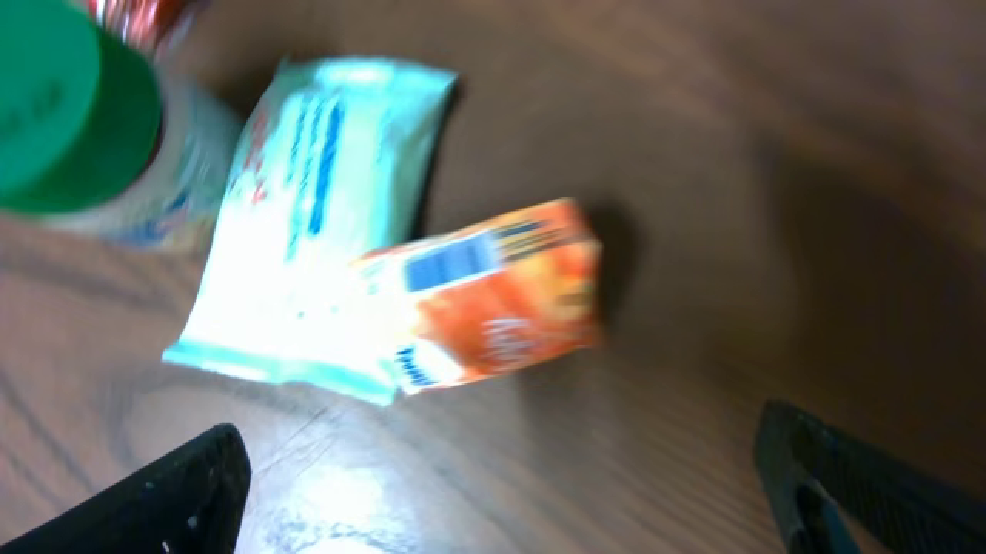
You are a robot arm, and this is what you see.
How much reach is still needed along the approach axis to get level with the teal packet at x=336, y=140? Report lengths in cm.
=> 11.1
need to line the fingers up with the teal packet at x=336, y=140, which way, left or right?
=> left
